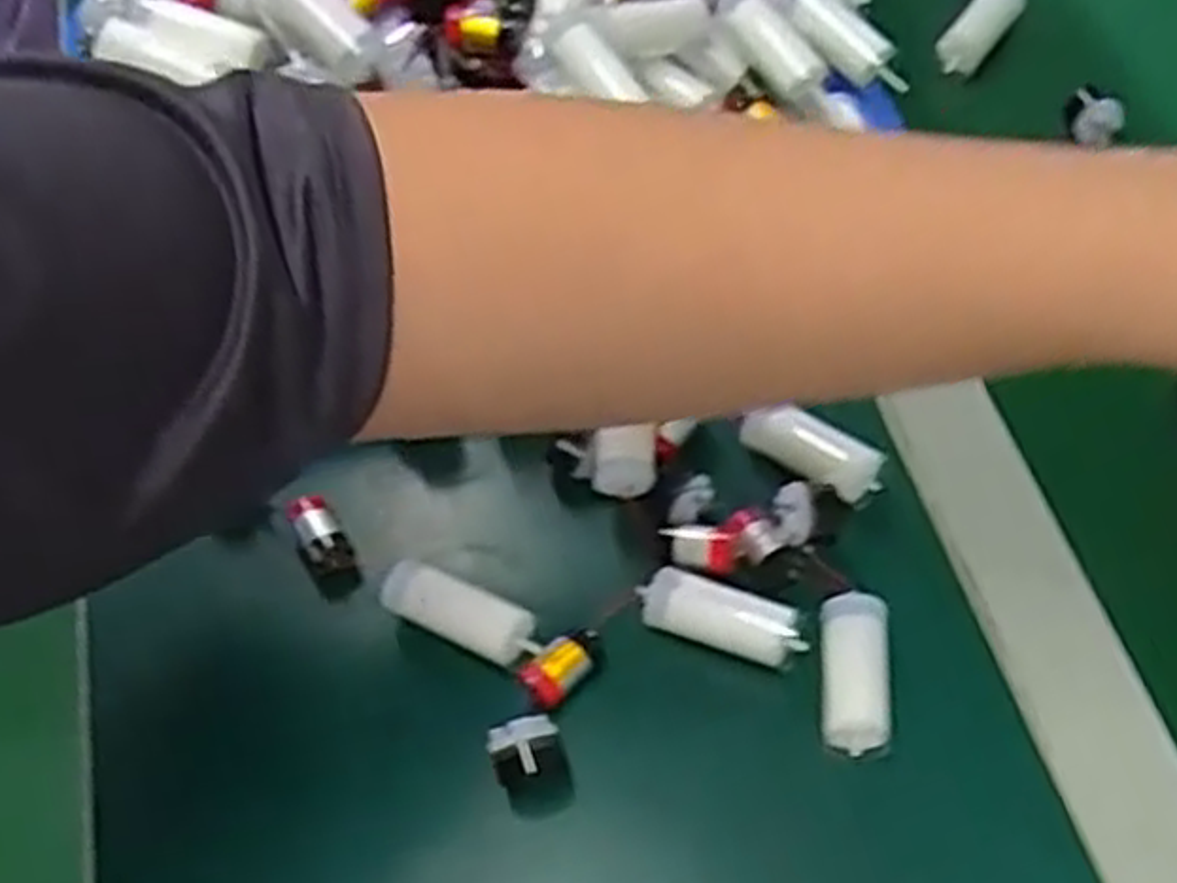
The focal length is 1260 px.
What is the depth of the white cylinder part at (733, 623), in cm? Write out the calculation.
Edges: (639, 589), (808, 647)
Physical size ≈ 5.9 cm
Size in the image = √((808 − 639)² + (647 − 589)²) = 179 px
Depth = focal length × physical size / size in the image = 1260 × 5.9 / 179 = 41.5 cm
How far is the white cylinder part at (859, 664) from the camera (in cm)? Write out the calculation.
Edges: (852, 591), (858, 757)
Physical size ≈ 5.3 cm
Size in the image = √((858 − 852)² + (757 − 591)²) = 166 px
Depth = focal length × physical size / size in the image = 1260 × 5.3 / 166 = 40.2 cm
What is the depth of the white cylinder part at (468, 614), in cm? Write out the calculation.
Edges: (385, 575), (537, 648)
Physical size ≈ 5.7 cm
Size in the image = √((537 − 385)² + (648 − 575)²) = 169 px
Depth = focal length × physical size / size in the image = 1260 × 5.7 / 169 = 42.5 cm
